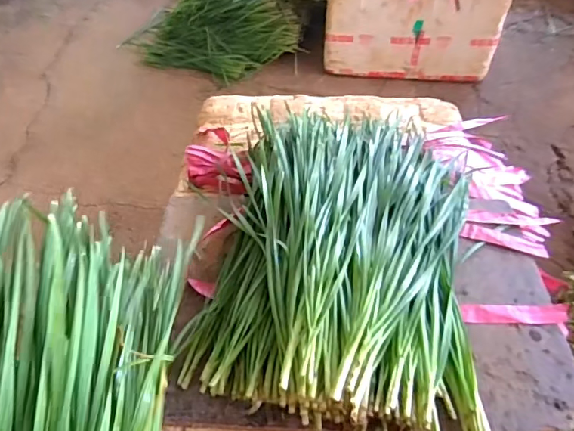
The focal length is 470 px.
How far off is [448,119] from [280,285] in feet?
1.469

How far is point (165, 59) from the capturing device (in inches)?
55.15

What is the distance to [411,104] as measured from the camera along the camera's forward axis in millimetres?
779

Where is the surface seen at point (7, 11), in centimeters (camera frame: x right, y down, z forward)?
(-100.8, -73.3, 164.8)

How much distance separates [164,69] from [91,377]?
3.942 feet

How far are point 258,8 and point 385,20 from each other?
0.343 metres

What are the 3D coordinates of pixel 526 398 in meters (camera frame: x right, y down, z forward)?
(0.215, 0.165, 0.439)

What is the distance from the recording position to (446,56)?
124.2 centimetres

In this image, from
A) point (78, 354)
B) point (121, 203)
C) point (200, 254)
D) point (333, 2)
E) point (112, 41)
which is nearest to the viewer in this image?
point (78, 354)

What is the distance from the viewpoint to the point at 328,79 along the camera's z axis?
4.371 feet

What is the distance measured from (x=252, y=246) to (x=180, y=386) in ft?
0.538

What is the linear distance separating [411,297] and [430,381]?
79 millimetres

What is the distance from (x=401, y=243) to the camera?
0.492 meters

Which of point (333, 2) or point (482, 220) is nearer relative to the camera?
point (482, 220)

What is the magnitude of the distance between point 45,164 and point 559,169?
118.5cm

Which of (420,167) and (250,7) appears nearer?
(420,167)

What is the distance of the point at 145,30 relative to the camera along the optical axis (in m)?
1.512

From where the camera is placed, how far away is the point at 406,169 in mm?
589

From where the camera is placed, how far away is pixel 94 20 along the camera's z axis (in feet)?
5.277

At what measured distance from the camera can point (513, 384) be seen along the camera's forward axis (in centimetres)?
44.9

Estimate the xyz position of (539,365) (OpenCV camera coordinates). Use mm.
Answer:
(237, 142, 461)

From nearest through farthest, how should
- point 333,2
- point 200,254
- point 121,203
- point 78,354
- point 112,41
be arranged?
1. point 78,354
2. point 200,254
3. point 121,203
4. point 333,2
5. point 112,41

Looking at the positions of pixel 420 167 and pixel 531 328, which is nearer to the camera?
pixel 531 328
